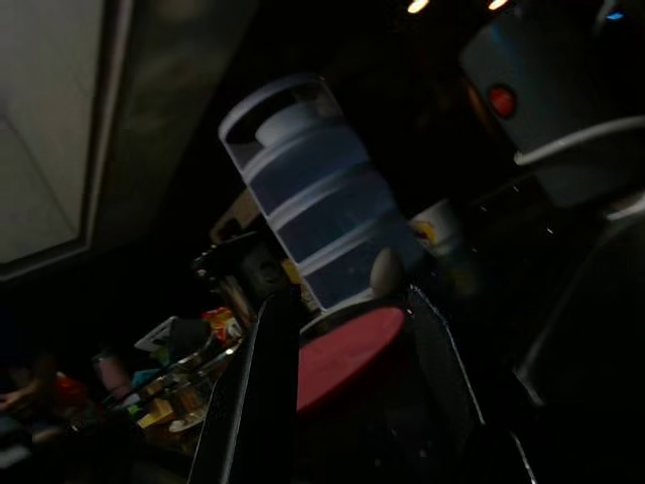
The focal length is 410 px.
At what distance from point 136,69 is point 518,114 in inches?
29.34

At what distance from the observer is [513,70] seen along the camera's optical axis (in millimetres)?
489

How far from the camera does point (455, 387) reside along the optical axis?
0.252 feet

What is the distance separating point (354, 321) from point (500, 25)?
0.40 m

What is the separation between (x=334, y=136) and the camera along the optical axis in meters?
0.77

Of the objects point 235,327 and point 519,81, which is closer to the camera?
point 519,81

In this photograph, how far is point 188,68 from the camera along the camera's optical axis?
0.95 meters

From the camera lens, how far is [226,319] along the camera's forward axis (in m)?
1.27

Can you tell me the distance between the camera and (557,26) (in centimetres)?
47.6

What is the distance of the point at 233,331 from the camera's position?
3.957ft

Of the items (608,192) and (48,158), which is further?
(48,158)

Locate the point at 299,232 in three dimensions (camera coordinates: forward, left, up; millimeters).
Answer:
(760, 38, -2)

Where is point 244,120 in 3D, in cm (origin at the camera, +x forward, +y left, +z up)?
(77.1, 14.2, 20.8)

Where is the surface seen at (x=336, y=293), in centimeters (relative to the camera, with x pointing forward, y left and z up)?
(75.2, -2.9, -11.4)

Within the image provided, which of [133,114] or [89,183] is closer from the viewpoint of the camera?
[133,114]

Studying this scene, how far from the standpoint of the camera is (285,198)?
78.7cm

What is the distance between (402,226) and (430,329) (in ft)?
2.21

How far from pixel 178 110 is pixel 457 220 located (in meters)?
0.78

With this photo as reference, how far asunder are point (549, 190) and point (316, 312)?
60.5cm

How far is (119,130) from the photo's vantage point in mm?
1017

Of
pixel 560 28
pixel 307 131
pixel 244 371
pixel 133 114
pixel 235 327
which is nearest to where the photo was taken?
pixel 244 371

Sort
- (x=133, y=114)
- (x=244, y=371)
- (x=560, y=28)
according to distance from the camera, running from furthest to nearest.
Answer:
(x=133, y=114)
(x=560, y=28)
(x=244, y=371)

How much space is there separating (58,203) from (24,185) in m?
0.18
